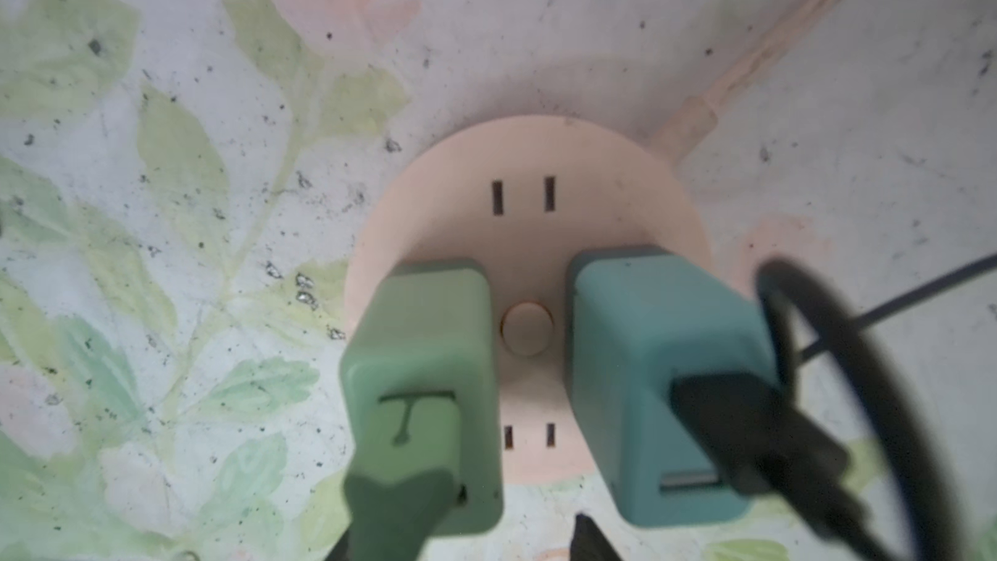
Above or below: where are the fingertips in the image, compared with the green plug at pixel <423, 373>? The fingertips appear below the green plug at pixel <423, 373> in the image.
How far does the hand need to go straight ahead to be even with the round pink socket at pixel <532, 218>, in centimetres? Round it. Looks like 4 centimetres.
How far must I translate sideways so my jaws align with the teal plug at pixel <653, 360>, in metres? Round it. 0.03 metres to the right, roughly.
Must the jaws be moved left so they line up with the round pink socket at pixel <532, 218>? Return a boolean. false
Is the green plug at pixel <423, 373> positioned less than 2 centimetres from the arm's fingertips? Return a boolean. false
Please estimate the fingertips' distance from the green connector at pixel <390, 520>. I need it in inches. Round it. I estimate 2 inches.
